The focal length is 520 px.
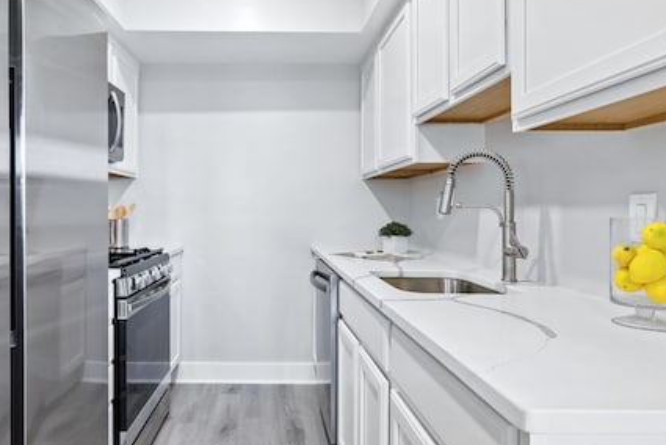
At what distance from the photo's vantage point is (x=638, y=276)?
3.74 ft

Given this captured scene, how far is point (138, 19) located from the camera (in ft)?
9.34

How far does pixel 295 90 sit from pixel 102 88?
7.60ft

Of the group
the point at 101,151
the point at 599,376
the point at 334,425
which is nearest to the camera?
the point at 599,376

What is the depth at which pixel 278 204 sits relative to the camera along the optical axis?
3.66m

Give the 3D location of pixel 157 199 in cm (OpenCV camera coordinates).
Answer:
(-125, -16, 353)

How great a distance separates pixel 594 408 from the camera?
2.35 ft

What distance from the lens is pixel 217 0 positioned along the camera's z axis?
2.92 metres

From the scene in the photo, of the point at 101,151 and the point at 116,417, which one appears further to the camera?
the point at 116,417

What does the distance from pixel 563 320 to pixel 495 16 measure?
849 millimetres

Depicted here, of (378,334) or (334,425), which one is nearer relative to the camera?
(378,334)

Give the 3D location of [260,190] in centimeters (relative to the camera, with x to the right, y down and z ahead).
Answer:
(-52, -23, 363)

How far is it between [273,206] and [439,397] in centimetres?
271

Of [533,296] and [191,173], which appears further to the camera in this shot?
[191,173]

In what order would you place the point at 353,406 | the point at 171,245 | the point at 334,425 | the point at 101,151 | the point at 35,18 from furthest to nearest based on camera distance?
the point at 171,245 → the point at 334,425 → the point at 353,406 → the point at 101,151 → the point at 35,18

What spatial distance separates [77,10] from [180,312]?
2582 millimetres

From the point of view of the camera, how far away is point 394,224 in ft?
10.4

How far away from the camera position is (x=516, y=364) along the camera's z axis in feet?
2.92

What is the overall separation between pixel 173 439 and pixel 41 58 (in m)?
2.16

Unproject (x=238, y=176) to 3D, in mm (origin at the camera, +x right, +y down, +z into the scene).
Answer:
(-675, -328, 3609)

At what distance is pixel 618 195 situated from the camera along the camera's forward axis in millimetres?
1514

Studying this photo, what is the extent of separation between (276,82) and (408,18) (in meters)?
1.43

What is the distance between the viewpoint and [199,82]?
11.6 feet
